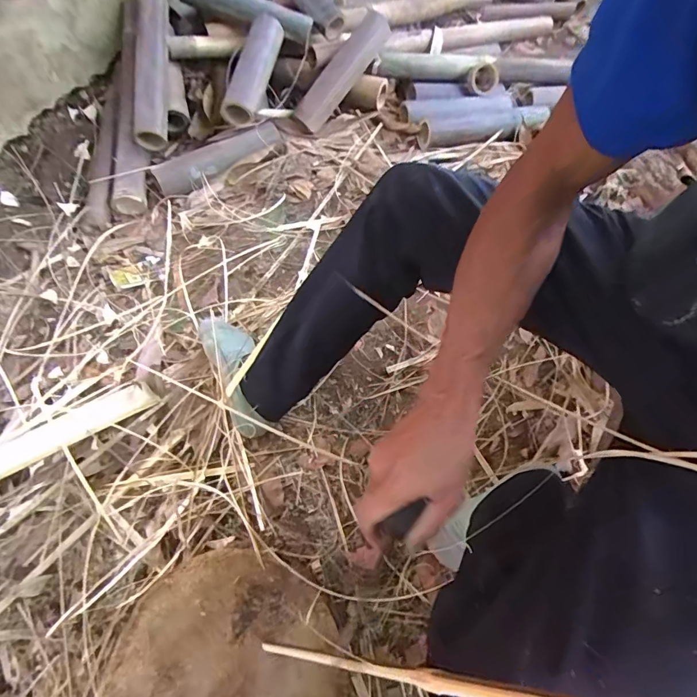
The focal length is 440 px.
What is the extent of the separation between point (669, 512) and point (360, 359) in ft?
1.90

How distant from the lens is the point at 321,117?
1131 millimetres

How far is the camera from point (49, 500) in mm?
693

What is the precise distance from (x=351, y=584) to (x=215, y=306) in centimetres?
56.6

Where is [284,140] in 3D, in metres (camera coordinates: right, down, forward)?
(-0.163, -0.527, 1.108)

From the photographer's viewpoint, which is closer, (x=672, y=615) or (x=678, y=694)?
(x=678, y=694)

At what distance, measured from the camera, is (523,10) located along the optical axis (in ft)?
4.86

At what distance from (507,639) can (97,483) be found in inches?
26.37

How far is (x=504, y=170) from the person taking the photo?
1.12 metres

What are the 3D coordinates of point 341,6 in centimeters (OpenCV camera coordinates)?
(-2.0, -94.0, 119.8)

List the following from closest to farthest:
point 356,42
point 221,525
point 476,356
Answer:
point 476,356 < point 221,525 < point 356,42

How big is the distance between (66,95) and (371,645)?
1.31m

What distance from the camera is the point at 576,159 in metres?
0.33

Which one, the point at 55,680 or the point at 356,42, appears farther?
the point at 356,42

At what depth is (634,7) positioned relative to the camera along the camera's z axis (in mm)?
261

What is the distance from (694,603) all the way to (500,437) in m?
0.53

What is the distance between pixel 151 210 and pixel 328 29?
0.70 metres

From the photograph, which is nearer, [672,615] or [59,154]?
[672,615]

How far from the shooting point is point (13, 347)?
2.692 ft

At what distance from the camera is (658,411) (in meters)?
0.41

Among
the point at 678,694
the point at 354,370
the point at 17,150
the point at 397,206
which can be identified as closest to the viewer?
the point at 678,694

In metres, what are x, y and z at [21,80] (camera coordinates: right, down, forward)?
(-0.699, -0.574, 0.933)

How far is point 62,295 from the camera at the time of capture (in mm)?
885
